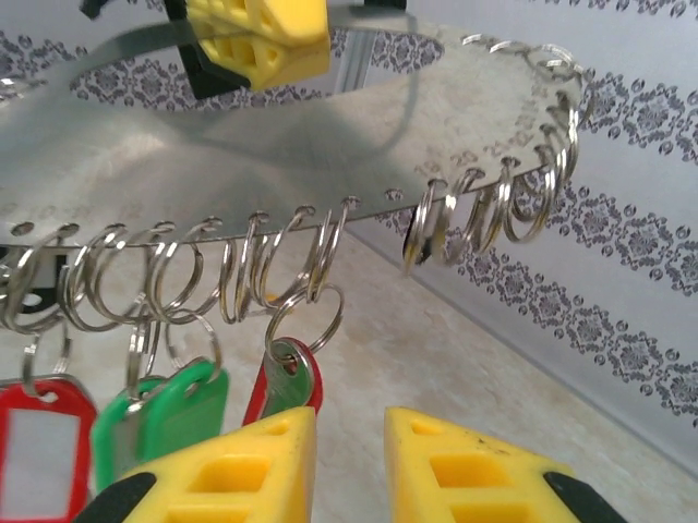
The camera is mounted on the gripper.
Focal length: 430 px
camera range to pixel <29, 88>	5 inches
pixel <388, 155> observed depth	4 inches
depth to pixel <577, 47>	22 inches
